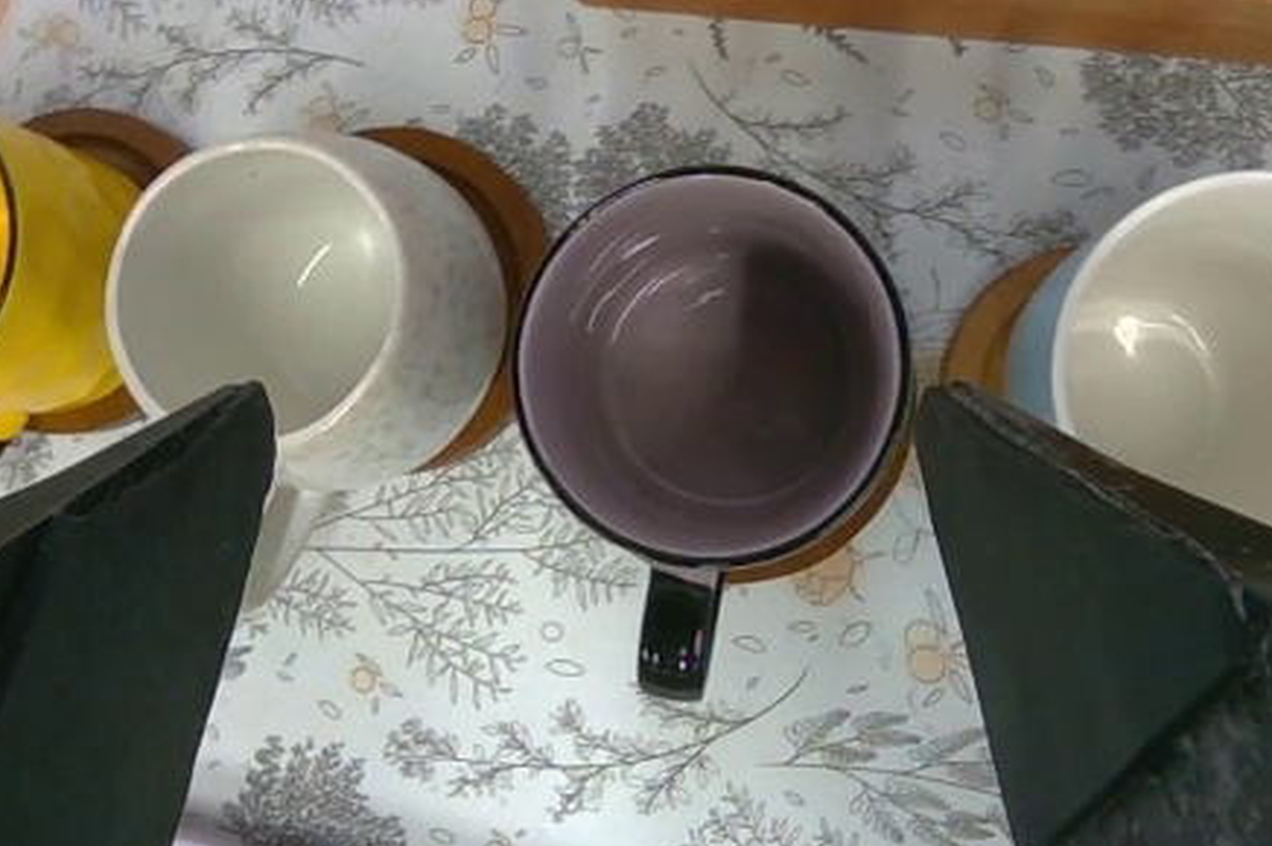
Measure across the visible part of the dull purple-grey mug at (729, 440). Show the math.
Actual size: about 8.5 cm
Edge pixels: (538, 279), (832, 527)
Size in the image = sqrt((832 - 538)^2 + (527 - 279)^2) = 385 px
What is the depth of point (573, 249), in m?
0.264
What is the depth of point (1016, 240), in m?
0.336
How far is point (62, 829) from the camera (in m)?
0.093
